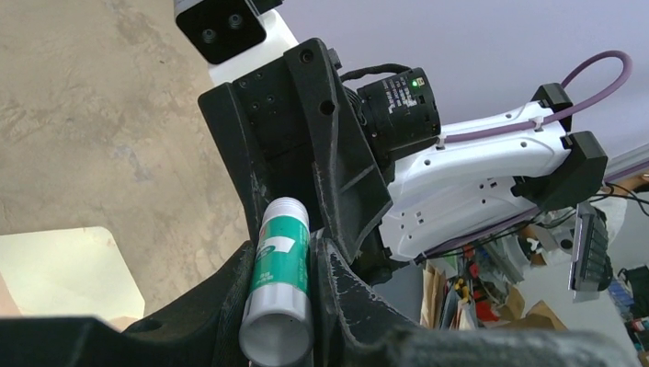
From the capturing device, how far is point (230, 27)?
0.226 metres

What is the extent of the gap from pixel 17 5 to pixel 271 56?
42.4 cm

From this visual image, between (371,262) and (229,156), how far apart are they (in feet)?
1.396

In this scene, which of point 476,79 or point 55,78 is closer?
point 55,78

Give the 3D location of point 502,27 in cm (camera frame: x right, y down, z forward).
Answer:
(29.8, -26.2, 66.6)

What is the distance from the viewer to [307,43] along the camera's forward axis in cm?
20.9

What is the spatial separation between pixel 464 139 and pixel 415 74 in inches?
4.65

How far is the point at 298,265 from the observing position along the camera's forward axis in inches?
4.70

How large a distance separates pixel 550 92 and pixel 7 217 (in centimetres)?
53.3

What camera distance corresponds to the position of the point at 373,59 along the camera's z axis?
29.04 inches

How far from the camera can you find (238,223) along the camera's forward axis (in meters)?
0.579

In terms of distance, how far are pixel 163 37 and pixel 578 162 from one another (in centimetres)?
61.0

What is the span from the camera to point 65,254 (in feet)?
1.196

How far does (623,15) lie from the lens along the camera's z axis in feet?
2.045

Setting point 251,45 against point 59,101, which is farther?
point 59,101

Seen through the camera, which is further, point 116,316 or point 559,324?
point 559,324

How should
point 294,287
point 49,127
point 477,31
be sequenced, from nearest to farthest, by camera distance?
1. point 294,287
2. point 49,127
3. point 477,31

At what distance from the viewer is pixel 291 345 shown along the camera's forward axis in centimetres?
10.2

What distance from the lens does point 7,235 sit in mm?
342

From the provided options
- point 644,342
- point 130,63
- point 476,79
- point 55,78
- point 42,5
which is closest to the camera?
point 55,78

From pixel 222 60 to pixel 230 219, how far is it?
1.187 feet

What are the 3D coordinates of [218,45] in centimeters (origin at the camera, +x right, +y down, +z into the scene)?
(-6.4, -8.2, 23.2)

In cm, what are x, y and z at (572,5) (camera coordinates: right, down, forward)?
(39.1, -28.0, 62.8)
